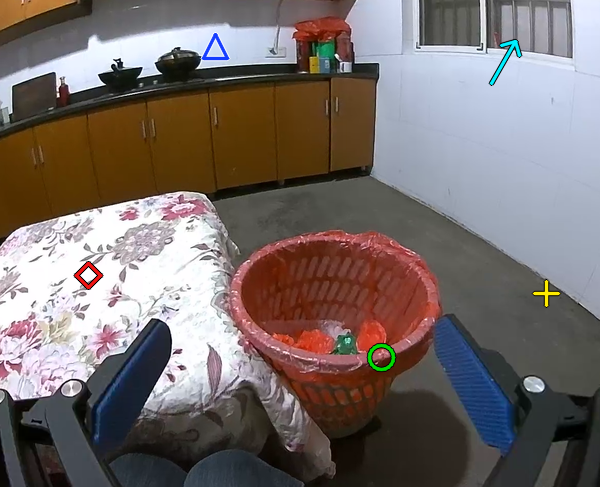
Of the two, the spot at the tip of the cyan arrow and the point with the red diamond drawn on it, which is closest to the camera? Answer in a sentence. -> That would be the point with the red diamond drawn on it.
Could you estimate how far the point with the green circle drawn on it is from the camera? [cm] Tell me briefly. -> Looks like 30.5 cm.
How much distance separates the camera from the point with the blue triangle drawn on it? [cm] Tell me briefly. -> About 196.8 cm.
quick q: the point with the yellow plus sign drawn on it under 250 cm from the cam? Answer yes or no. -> Yes.
